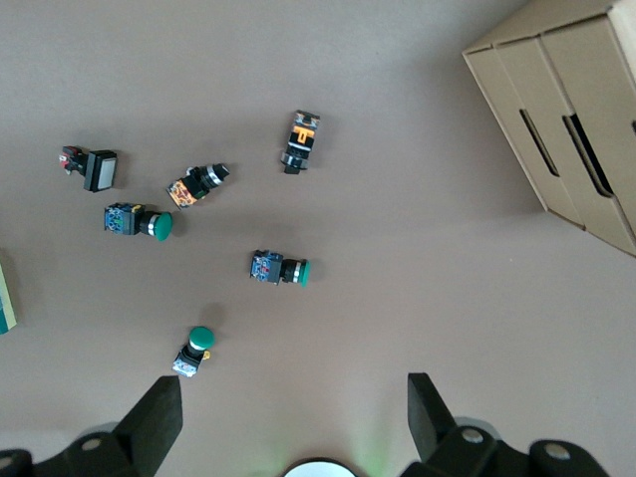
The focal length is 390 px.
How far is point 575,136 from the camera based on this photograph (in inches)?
13.10

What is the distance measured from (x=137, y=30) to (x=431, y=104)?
0.358 meters

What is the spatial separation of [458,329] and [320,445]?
1.056 feet

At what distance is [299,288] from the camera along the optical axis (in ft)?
1.856

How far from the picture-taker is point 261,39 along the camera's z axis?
17.66 inches

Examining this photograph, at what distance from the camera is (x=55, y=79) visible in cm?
46.5

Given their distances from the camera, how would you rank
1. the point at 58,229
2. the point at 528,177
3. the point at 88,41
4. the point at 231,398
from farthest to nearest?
the point at 231,398 > the point at 58,229 > the point at 528,177 > the point at 88,41

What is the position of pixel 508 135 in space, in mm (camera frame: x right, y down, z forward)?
(239, -129, 479)

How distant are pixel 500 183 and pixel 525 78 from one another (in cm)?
18.3

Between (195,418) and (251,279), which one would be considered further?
(195,418)

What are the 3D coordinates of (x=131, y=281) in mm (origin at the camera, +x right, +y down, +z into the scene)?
(-273, 63, 563)

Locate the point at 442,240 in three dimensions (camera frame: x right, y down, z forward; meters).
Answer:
(0.173, 0.003, 0.537)

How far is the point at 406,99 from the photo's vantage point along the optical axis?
47.1 centimetres

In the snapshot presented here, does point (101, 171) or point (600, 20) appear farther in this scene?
point (101, 171)

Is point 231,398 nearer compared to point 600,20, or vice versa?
point 600,20

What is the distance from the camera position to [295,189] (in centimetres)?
51.3

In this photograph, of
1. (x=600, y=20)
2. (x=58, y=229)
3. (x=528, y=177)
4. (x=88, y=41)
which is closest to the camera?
(x=600, y=20)

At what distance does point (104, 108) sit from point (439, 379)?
62.5 centimetres

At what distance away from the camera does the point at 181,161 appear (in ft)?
1.641

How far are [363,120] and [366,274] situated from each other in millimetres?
213

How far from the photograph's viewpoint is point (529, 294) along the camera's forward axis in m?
0.567

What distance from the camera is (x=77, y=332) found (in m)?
0.595

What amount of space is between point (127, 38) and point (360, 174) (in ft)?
1.055
